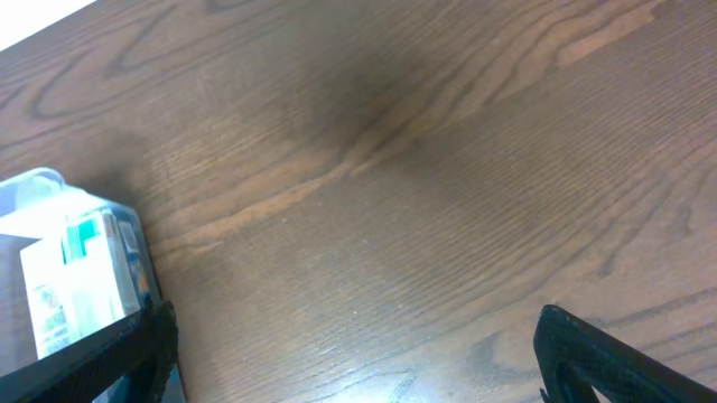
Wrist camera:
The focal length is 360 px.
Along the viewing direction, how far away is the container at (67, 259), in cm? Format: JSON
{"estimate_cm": 30.9}
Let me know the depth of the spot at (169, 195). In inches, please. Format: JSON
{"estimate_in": 14.5}
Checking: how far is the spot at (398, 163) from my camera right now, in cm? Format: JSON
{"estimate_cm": 34.3}
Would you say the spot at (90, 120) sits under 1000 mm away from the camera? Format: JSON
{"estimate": true}
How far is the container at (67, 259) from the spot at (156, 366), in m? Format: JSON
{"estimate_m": 0.298}
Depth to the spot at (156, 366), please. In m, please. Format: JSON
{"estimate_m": 0.086}
